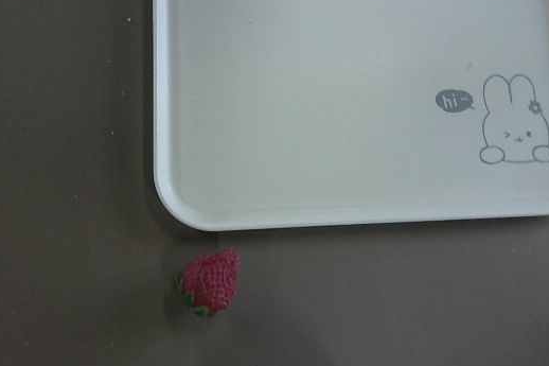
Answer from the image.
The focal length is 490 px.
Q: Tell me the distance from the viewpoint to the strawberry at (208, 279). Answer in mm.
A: 271 mm.
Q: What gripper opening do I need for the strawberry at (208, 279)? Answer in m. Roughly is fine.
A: Around 0.04 m across.
